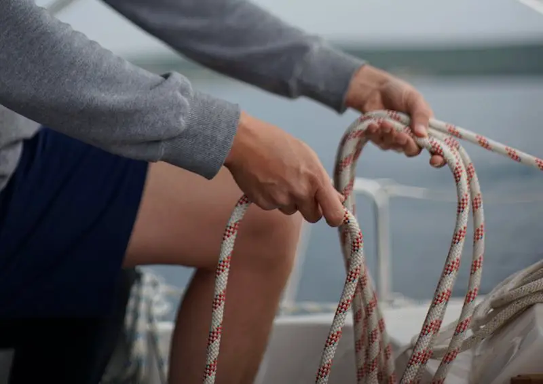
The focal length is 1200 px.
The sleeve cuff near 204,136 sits 144 cm from the camera.
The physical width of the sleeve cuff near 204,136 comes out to 9 cm.
